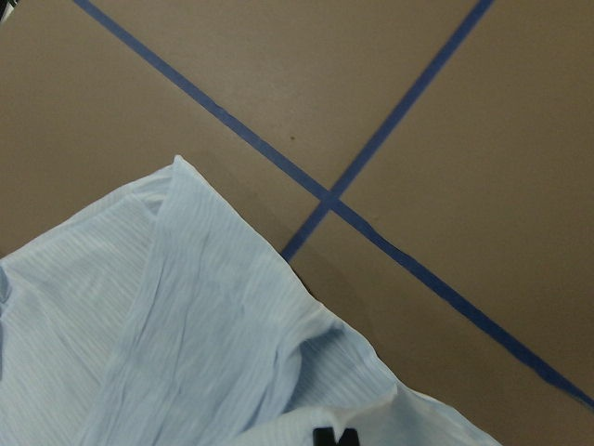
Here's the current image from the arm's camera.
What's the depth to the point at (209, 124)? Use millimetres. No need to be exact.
Close to 372 mm.
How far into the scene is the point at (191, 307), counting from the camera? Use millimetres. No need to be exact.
That's 330 mm.
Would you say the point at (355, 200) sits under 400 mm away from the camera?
yes
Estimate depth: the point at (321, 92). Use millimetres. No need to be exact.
I'd say 358 mm.
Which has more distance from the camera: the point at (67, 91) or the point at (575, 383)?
It would be the point at (67, 91).
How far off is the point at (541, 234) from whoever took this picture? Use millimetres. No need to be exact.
About 300 mm.
